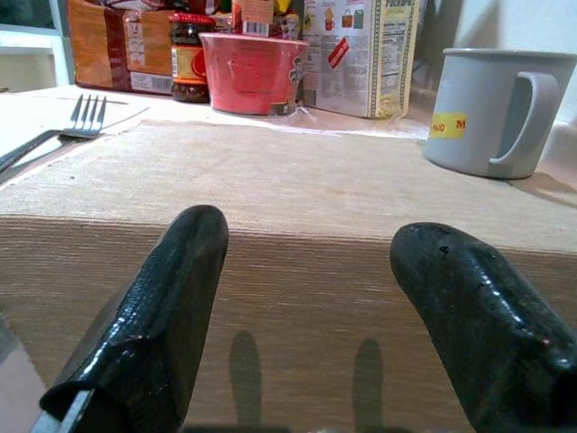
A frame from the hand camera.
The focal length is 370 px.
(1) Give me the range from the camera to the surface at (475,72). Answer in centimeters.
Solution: Roughly 23.3cm from the viewpoint.
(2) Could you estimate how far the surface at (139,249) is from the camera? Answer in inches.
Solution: Roughly 6.2in.
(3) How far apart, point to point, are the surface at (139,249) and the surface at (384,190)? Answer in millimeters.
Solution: They're about 132mm apart.
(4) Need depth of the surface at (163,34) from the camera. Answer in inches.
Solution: It's roughly 19.2in from the lens.
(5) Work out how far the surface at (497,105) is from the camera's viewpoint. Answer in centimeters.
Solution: 22.9cm or so.
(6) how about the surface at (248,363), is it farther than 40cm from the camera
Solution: nope
